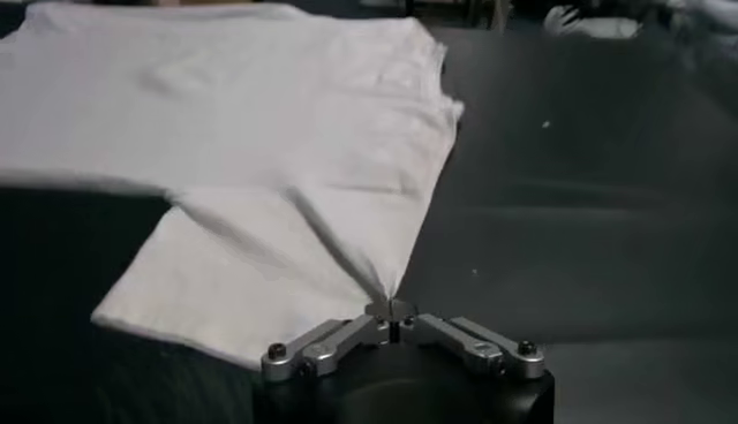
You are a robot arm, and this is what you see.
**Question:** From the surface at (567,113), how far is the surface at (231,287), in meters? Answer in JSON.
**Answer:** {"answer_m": 0.381}

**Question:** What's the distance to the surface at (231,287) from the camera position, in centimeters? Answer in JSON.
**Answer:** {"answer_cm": 24.7}

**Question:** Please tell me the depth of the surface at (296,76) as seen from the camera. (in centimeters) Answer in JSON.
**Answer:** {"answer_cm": 45.7}

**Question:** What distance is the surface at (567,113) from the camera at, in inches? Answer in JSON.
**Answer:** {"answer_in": 16.1}

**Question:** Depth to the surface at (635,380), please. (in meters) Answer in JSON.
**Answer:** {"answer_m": 0.210}

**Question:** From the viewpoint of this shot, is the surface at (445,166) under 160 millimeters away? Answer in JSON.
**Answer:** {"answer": false}

